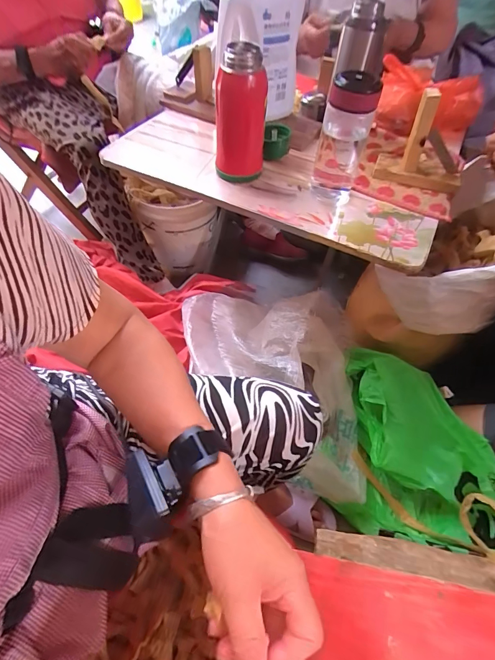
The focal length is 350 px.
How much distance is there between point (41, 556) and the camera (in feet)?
0.927

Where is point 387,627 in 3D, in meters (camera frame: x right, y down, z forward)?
(0.123, 0.262, 0.311)

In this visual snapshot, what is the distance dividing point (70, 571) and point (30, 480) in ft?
0.278

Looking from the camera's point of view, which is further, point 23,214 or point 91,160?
point 91,160

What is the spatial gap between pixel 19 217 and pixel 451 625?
470 mm

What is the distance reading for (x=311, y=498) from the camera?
29.51 inches

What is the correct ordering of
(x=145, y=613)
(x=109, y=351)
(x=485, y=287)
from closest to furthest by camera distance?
(x=109, y=351) < (x=145, y=613) < (x=485, y=287)

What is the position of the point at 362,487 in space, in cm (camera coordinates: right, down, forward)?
(24.6, 33.7, 75.5)

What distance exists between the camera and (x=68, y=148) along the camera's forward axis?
823mm

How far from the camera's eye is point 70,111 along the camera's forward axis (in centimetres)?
84.5

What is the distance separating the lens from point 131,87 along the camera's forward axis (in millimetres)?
1050

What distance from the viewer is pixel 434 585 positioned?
1.084ft

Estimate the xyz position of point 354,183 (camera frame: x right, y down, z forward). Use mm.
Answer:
(192, -264, 634)

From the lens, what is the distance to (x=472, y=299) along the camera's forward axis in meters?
0.612

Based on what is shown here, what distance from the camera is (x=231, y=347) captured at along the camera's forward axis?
774 mm

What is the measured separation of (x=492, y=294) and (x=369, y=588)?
1.688 ft

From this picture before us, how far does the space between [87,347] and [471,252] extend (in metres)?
0.716

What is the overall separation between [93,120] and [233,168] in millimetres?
455

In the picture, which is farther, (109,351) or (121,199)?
(121,199)

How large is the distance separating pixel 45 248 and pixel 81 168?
715 mm

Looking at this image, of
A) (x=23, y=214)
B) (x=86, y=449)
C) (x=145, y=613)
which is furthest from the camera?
(x=145, y=613)

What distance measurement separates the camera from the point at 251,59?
49.7 cm

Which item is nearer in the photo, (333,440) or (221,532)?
(221,532)
